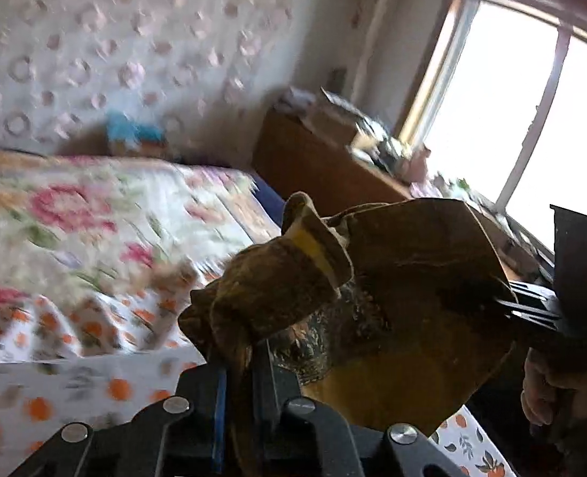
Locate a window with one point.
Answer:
[542, 117]

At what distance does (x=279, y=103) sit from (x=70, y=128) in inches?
50.15

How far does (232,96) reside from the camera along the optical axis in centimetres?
183.5

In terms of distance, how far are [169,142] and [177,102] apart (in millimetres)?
241

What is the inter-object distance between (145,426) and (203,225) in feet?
3.101

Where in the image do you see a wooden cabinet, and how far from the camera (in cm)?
(318, 154), 175.8 cm

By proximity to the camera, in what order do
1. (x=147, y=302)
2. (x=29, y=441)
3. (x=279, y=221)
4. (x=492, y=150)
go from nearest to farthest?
(x=29, y=441) → (x=147, y=302) → (x=279, y=221) → (x=492, y=150)

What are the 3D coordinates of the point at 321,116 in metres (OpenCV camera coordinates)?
(0.169, -0.670, 1.748)

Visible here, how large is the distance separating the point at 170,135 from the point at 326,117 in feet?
2.909

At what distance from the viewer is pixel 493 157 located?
1.492 metres

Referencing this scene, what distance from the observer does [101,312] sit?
510mm

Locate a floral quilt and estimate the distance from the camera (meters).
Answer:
(45, 224), 0.666 meters

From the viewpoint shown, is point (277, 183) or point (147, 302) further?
point (277, 183)

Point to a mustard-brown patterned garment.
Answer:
[403,330]

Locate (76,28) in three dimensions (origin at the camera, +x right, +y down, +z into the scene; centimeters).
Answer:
(-98.6, -106.8, 110.8)

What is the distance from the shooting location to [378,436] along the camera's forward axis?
0.067m

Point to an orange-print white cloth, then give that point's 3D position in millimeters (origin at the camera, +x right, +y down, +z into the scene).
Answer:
[77, 384], at (-159, 109, 193)

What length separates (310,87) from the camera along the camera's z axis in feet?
6.939

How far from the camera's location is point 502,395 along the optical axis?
0.707m

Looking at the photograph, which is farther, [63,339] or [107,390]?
[63,339]

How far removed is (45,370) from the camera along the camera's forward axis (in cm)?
18.5

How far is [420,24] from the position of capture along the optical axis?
1585 mm
